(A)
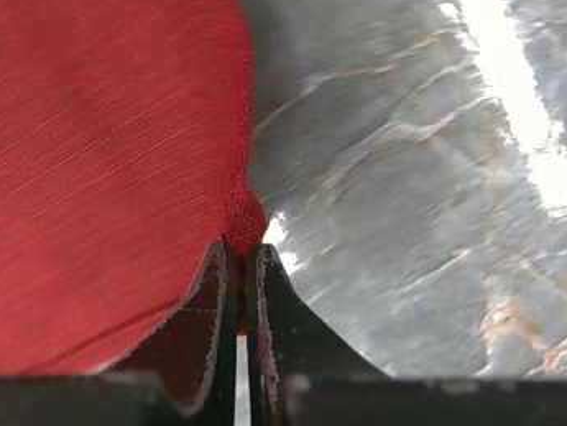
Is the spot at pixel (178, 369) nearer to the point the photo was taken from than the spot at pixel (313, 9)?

yes

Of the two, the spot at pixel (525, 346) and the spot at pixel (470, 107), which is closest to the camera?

spot at pixel (470, 107)

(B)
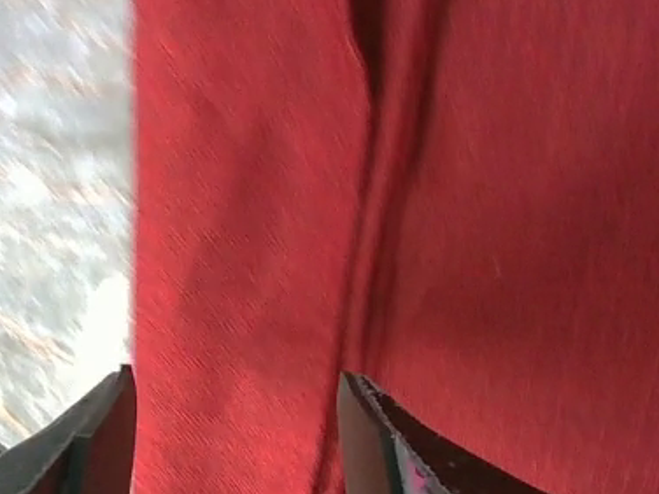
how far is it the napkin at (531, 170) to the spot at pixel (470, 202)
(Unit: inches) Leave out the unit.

0.6

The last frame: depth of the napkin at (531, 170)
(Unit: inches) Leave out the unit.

5.7

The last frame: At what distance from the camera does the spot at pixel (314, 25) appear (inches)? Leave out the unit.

6.0

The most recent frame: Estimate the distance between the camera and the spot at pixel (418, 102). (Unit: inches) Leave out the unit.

5.9

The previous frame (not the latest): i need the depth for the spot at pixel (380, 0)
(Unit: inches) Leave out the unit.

5.4

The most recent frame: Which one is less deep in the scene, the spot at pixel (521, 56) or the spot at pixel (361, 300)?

spot at pixel (521, 56)

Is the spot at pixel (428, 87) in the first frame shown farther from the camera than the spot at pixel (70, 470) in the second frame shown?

yes

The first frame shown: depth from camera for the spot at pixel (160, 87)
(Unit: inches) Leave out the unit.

6.0

